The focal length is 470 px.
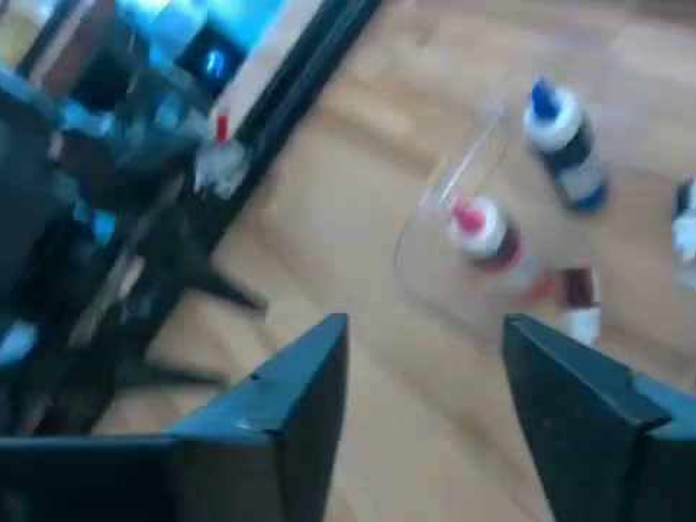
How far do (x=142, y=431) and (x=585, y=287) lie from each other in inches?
18.41

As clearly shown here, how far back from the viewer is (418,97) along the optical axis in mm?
453

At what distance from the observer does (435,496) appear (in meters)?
0.313

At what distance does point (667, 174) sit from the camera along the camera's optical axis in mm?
291

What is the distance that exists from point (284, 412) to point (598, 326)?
10.95 inches

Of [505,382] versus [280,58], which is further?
[280,58]

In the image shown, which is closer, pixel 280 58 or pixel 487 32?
pixel 487 32

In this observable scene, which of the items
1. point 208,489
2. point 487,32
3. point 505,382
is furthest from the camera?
point 487,32

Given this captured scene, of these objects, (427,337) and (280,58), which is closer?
(427,337)

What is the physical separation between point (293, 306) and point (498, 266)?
0.787ft

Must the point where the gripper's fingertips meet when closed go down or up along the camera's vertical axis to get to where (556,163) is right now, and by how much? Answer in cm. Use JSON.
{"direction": "up", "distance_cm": 7.5}

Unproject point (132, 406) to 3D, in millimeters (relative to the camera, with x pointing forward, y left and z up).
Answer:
(552, 240, -164)

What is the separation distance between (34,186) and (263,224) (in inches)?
13.00

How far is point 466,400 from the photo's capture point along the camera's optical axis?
0.323 m

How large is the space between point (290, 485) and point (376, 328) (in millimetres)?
324

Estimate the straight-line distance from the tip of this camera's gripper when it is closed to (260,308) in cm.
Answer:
17.8

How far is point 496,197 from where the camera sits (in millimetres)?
363

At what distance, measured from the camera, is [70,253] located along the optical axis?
239 millimetres

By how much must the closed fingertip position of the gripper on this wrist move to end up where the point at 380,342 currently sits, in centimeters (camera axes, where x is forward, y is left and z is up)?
(27.4, -0.7, -4.7)

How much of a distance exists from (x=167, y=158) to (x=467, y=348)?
229 mm

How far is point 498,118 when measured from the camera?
0.389m

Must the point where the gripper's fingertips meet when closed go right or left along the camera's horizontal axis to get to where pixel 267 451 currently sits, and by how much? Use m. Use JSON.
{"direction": "left", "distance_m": 0.030}

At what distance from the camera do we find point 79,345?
23.8cm

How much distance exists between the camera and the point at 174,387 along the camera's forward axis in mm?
248

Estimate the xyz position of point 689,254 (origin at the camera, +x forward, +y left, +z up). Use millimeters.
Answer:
(268, -207, 4)

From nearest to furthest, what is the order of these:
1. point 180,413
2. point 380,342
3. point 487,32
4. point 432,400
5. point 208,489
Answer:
point 208,489, point 432,400, point 380,342, point 487,32, point 180,413

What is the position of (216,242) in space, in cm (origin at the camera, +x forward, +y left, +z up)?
(56.5, 15.0, 2.1)
